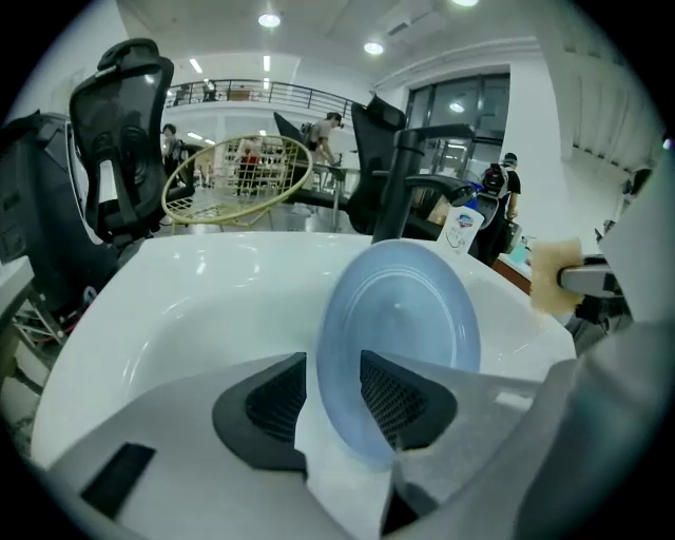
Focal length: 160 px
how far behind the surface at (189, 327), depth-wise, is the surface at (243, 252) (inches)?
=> By about 2.8 inches.
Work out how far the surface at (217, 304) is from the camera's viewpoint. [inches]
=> 4.5 inches or so.
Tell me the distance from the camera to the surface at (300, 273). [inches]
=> 6.5 inches, roughly.
